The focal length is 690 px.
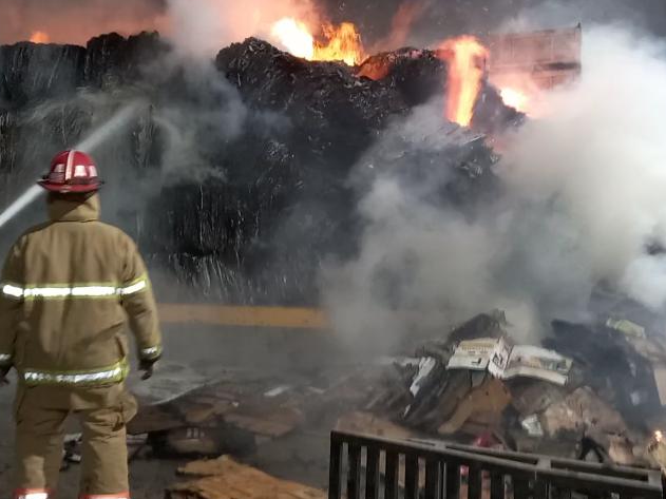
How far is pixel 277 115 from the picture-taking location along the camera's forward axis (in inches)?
367

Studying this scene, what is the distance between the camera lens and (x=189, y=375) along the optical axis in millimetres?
7711

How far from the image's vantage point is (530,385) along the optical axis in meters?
5.31

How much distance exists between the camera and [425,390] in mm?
5659

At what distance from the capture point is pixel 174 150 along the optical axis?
30.8 feet

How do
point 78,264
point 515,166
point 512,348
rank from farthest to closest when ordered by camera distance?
point 515,166 > point 512,348 > point 78,264

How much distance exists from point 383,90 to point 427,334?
3544 mm

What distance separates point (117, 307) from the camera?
10.3 ft

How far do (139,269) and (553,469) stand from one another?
6.73 ft

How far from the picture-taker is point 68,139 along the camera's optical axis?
991 centimetres

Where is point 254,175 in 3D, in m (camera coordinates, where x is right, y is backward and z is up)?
(-1.05, -9.18, 0.98)

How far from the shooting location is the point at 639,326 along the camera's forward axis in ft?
19.0

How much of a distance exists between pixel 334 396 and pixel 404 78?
5385 millimetres

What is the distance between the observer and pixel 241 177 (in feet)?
30.3

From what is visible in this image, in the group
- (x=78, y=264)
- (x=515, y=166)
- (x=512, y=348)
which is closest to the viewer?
(x=78, y=264)

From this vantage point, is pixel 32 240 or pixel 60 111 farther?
pixel 60 111

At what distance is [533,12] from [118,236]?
13.6 meters

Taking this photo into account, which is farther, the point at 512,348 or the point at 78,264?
the point at 512,348

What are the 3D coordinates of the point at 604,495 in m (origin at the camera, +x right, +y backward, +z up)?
(1.17, -3.00, -1.06)

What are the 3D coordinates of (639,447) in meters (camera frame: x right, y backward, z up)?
(1.93, -4.41, -1.25)

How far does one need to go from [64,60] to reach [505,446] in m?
8.85

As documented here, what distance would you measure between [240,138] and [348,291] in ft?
8.51
